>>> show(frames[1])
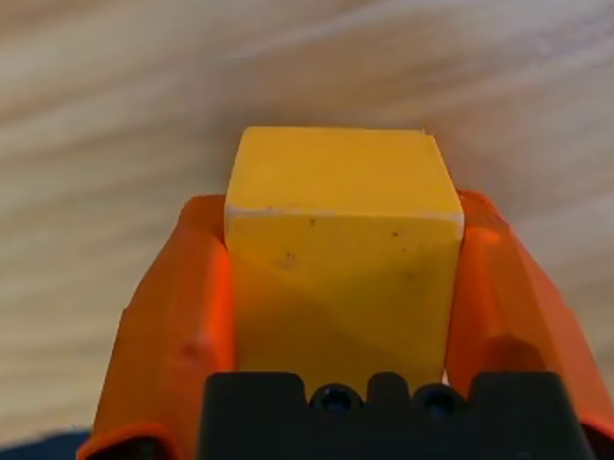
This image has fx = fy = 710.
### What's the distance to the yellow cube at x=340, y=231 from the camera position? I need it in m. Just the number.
0.118

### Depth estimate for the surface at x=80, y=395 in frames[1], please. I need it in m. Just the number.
0.196

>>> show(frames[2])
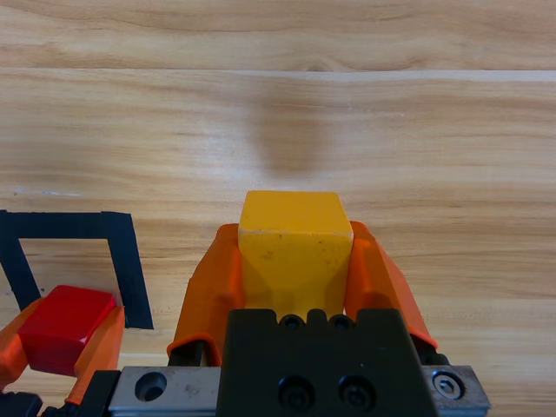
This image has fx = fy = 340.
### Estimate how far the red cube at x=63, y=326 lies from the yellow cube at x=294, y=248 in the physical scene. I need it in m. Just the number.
0.170

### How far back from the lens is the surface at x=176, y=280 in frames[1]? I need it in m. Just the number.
0.114

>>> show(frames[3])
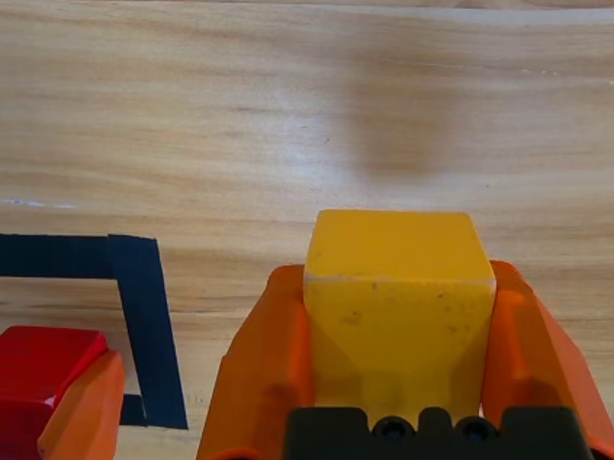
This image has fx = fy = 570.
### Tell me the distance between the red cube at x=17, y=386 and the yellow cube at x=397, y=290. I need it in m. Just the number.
0.163

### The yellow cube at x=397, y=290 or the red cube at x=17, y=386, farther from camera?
red cube

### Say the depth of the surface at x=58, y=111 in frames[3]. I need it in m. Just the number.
0.217

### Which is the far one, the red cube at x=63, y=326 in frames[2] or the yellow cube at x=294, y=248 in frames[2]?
red cube

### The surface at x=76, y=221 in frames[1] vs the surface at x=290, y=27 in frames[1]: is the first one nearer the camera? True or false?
false

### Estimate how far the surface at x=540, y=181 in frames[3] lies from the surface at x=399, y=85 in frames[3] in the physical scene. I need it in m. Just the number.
0.063

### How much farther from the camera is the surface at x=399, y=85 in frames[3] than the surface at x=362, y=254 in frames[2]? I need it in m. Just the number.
0.077

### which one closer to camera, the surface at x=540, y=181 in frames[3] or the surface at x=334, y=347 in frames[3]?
surface at x=334, y=347 in frames[3]

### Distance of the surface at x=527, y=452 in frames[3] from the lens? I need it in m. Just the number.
0.072

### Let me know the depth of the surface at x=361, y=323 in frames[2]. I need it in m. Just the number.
0.079

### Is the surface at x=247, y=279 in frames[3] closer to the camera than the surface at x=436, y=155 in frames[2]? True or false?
false

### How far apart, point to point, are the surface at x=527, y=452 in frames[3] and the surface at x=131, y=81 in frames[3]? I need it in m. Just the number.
0.183

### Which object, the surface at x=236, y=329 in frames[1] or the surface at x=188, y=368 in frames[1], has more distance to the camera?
surface at x=236, y=329 in frames[1]

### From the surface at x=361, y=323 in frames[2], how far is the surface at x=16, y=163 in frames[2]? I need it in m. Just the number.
0.229

